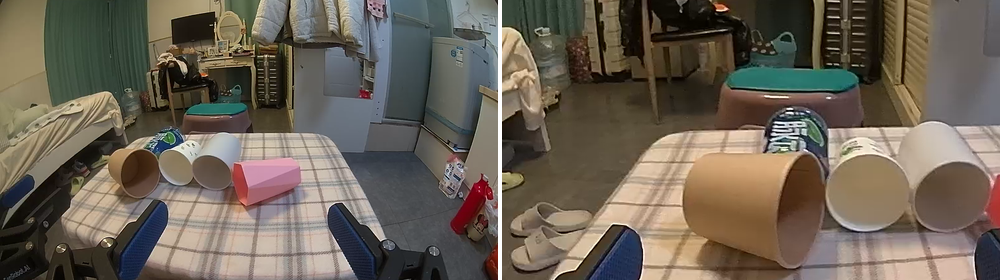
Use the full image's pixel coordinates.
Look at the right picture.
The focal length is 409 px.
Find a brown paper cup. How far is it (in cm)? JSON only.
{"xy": [750, 208], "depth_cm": 27.1}
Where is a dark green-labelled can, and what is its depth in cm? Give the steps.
Pixel: (795, 133)
Edges: (767, 121), (829, 148)
Apparent size = √((829 − 767)² + (148 − 121)²) = 68 px
True size ≈ 6.8 cm
Distance = focal length × true size / apparent size = 409 × 6.8 / 68 = 40.9 cm
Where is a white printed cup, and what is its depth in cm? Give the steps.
Pixel: (866, 191)
Edges: (826, 185), (908, 185)
Apparent size = 908 − 826 = 82 px
True size ≈ 6.8 cm
Distance = focal length × true size / apparent size = 409 × 6.8 / 82 = 33.9 cm
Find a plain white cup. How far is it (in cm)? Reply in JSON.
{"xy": [946, 181], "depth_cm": 31.9}
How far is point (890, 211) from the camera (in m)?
0.336
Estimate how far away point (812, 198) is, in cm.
33.7
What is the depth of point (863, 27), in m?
2.424
